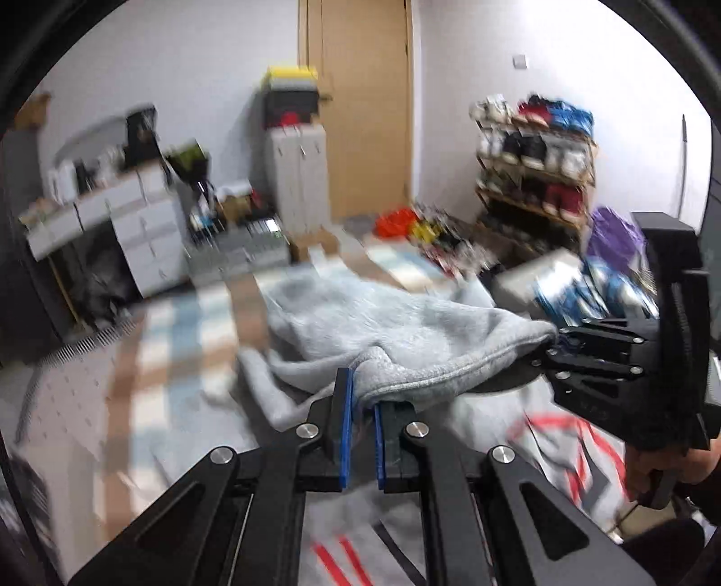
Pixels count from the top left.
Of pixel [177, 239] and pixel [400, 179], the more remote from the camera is pixel [400, 179].
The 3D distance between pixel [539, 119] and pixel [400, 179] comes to 136.6 cm.
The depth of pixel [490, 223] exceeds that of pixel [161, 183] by 43.6 cm.
